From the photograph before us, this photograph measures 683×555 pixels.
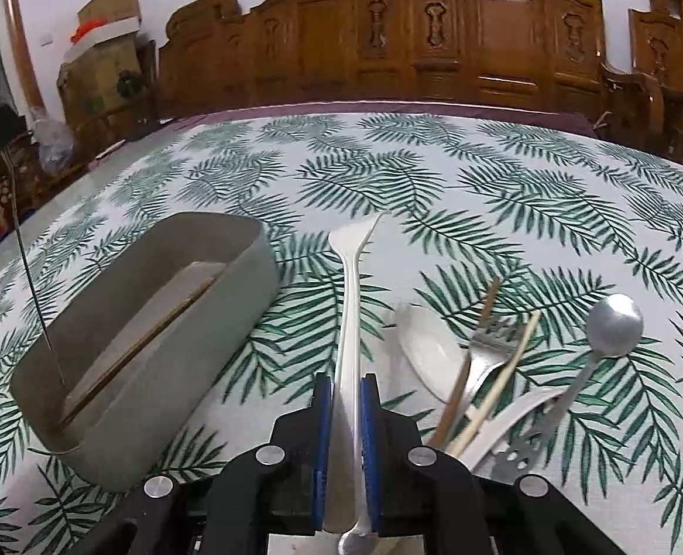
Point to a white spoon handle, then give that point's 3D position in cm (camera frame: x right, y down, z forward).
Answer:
(351, 301), at (0.4, 0.9, 14.2)

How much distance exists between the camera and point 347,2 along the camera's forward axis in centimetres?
109.8

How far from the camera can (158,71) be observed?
163.6 centimetres

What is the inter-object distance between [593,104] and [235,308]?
1.252 meters

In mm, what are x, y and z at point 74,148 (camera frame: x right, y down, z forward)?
(-1433, -714, 1455)

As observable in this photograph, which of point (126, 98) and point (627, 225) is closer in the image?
point (627, 225)

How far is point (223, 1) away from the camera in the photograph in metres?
1.291

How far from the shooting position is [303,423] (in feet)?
0.306

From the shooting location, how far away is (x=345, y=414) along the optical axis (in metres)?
0.108

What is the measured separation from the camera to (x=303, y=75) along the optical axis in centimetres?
131.4

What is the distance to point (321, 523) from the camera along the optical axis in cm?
6.5

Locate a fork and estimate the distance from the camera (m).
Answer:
(488, 352), 0.187 m

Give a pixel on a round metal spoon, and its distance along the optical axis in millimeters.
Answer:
(613, 327), 181 millimeters

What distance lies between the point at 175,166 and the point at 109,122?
1412mm

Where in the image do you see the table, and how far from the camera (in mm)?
(523, 206), 327 mm

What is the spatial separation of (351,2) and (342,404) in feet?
4.844

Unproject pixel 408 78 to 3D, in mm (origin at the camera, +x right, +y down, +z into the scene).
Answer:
(238, -717, 1141)

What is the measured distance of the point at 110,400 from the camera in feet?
0.694

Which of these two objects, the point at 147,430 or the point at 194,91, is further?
the point at 194,91

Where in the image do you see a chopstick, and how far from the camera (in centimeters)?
(143, 340), 25.0 centimeters

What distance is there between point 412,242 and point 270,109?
1237 millimetres

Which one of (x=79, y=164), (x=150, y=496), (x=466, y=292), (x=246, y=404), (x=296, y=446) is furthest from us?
(x=79, y=164)
